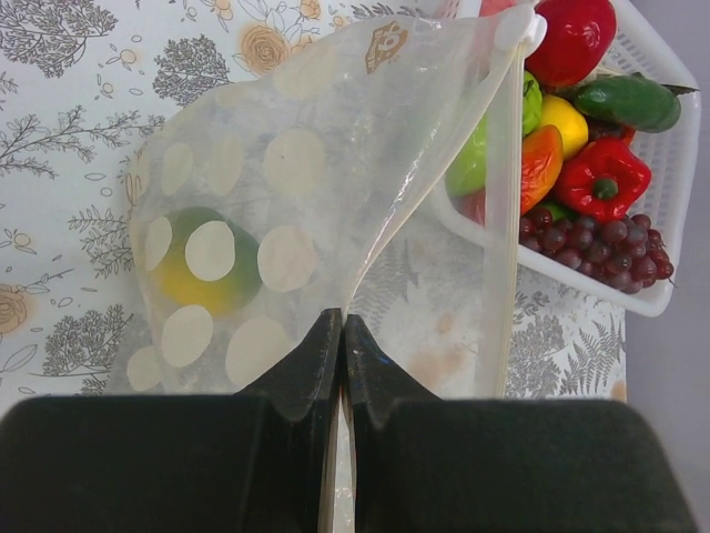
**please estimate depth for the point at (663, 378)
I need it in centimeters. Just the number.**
61.1

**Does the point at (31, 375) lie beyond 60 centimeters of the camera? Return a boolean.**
False

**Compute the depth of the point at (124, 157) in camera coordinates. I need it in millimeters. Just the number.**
286

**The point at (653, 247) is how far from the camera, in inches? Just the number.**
16.9

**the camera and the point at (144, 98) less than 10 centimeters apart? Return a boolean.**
False

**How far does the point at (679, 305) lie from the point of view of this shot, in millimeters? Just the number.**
586

